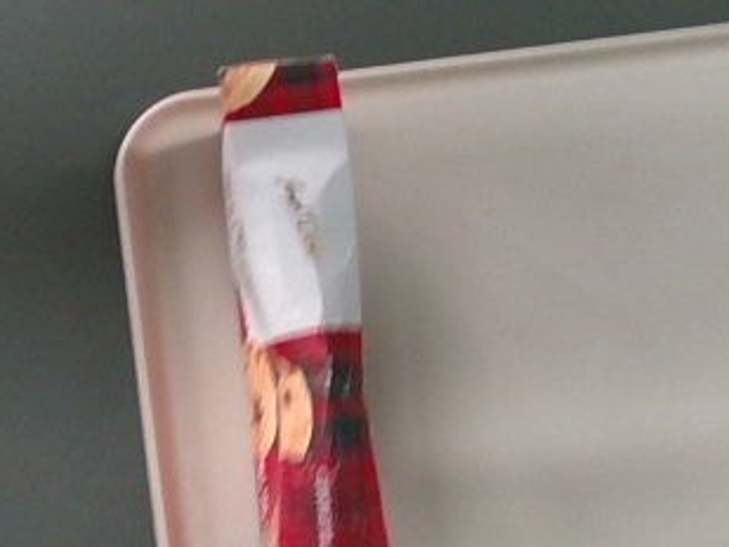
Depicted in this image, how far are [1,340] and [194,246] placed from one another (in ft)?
0.276

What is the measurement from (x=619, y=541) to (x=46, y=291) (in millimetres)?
243

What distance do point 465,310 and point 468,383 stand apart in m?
0.029

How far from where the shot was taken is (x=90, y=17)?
0.371 meters

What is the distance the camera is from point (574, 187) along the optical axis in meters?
0.380

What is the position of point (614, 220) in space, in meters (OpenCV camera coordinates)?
(0.099, -0.021, 0.380)

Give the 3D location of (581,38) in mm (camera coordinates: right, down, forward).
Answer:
(89, -97, 394)

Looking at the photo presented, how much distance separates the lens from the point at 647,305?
376mm

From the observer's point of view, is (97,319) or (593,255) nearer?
(97,319)

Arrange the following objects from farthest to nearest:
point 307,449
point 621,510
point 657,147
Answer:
point 657,147 > point 621,510 > point 307,449

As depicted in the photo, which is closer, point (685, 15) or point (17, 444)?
point (17, 444)

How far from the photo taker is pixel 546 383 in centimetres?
36.7

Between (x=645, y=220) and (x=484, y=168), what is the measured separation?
0.222 feet

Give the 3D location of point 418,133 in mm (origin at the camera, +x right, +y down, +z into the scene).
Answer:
(21, -56, 377)

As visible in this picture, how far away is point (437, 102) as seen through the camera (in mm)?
380

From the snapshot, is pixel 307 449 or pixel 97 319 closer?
pixel 307 449

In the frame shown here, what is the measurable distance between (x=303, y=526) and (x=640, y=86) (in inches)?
9.49

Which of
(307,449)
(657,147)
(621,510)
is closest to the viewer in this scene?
(307,449)

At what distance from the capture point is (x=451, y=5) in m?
0.390

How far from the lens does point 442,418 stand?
36.0 cm

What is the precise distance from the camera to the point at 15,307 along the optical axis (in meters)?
0.347

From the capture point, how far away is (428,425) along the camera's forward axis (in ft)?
1.177

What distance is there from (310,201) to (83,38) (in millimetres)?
162
